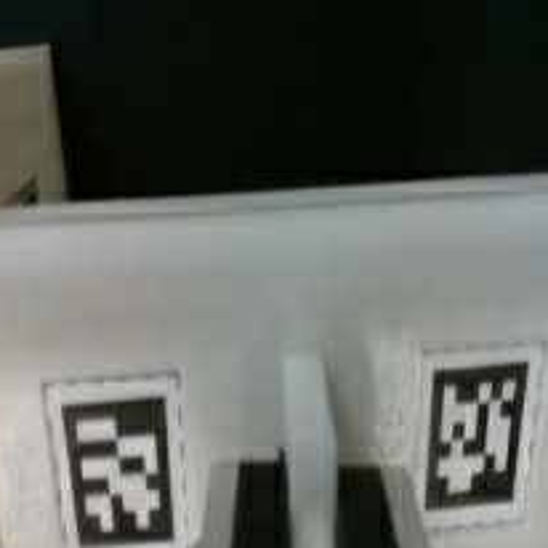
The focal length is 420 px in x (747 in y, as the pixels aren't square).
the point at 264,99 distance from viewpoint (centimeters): 13.1
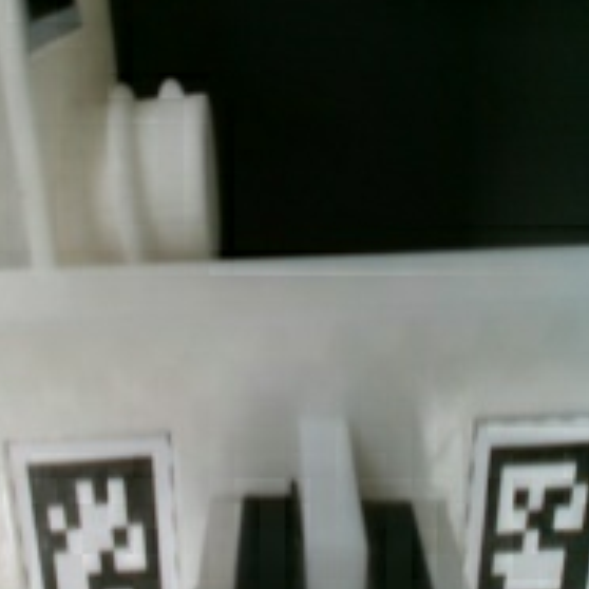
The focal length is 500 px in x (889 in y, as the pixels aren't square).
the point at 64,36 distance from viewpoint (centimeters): 9.5
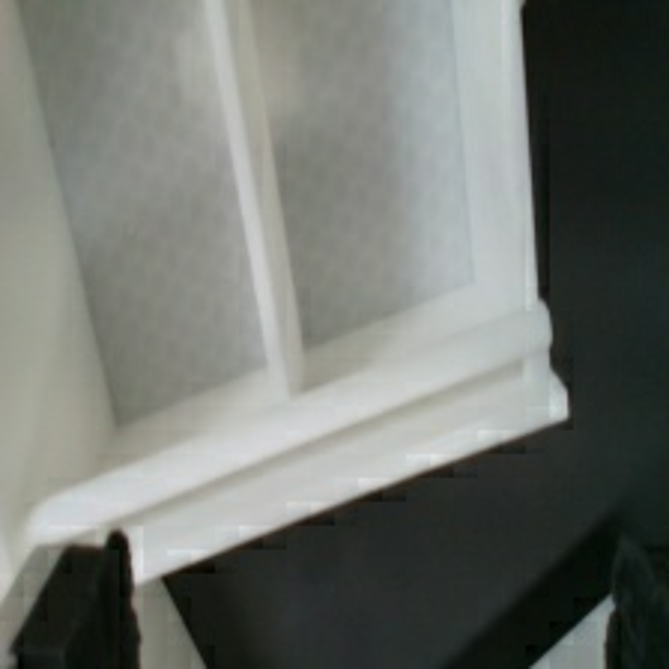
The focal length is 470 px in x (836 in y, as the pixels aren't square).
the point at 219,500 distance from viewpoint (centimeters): 11.5
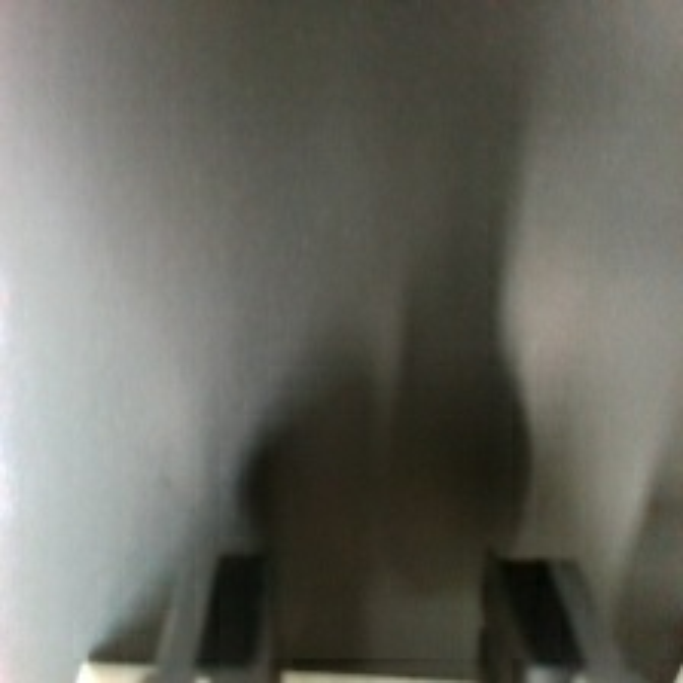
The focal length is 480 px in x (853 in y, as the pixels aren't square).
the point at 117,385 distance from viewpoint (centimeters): 7.6
